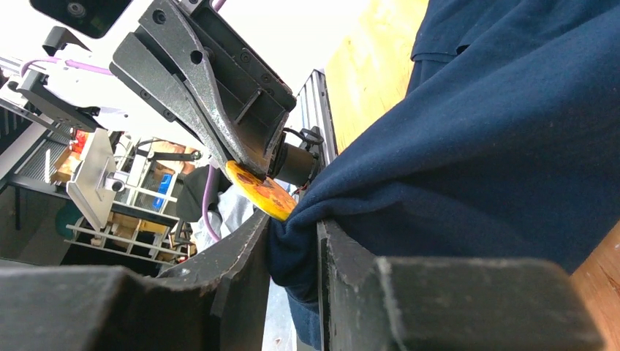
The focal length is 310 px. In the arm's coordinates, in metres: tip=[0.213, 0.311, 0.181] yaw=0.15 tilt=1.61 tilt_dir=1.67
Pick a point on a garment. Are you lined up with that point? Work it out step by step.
Garment: at (483, 166)
Going straight down, the gripper lands at: (294, 211)
Offset right in the image ~ 0.060 m
Offset up in the image ~ 0.018 m
Image right, in the arm's axes = (cos(yaw), sin(yaw)) = (cos(0.15), sin(0.15)) = (0.989, 0.149)
Image up, in the arm's axes = (-sin(yaw), cos(yaw)) = (-0.149, 0.989)
Move = offset right * image right + offset up * image up = 0.060 * (0.989, 0.149) + 0.018 * (-0.149, 0.989) = (0.057, 0.027) m
Goal = tip + move = (0.213, 0.311) + (0.057, 0.027) = (0.270, 0.338) m
Length of the move = sqrt(0.057**2 + 0.027**2) = 0.063 m
Lined up (within 0.02 m)? 0.063 >= 0.02, so no
